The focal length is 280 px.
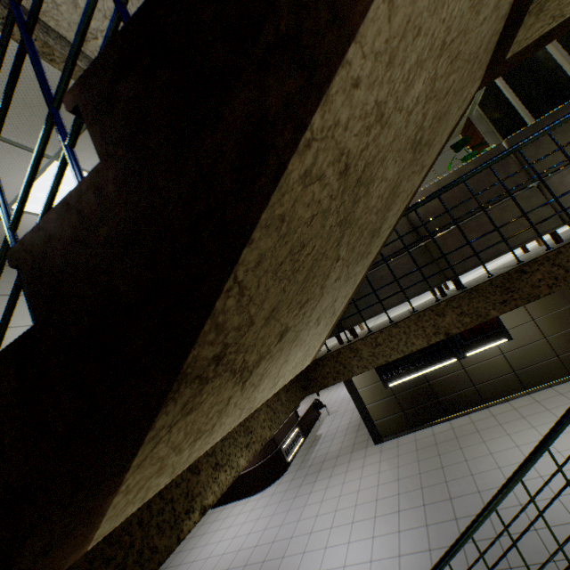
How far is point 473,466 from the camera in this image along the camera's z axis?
18.8 ft

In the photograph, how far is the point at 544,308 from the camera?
23.5 feet

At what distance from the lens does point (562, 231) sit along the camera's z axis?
388 centimetres

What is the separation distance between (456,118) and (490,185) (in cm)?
86

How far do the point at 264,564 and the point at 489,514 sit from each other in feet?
18.5

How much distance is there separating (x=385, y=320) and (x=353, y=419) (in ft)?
30.3

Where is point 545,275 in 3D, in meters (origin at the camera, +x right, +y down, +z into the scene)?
(2.14, -0.08, 2.34)

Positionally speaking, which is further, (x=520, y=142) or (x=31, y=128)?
(x=31, y=128)

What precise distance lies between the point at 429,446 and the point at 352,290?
6658mm

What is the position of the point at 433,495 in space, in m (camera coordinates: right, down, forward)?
(2.86, 4.06, 5.49)

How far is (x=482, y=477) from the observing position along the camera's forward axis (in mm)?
5332

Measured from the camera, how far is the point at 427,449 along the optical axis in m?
7.05

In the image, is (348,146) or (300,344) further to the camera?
(300,344)

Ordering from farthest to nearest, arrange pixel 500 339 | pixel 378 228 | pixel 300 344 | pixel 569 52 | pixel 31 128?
pixel 500 339 > pixel 569 52 > pixel 31 128 > pixel 378 228 > pixel 300 344

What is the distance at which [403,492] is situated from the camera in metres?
5.95

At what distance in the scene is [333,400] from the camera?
15672 millimetres

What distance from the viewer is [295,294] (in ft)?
3.90

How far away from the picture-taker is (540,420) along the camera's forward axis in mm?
6078

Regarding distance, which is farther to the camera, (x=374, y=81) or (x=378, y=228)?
(x=378, y=228)

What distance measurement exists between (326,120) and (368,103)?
232 millimetres

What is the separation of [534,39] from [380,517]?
7330mm

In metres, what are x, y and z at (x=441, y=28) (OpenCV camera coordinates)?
(0.52, -0.86, 0.95)

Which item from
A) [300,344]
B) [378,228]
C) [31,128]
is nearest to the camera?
[300,344]
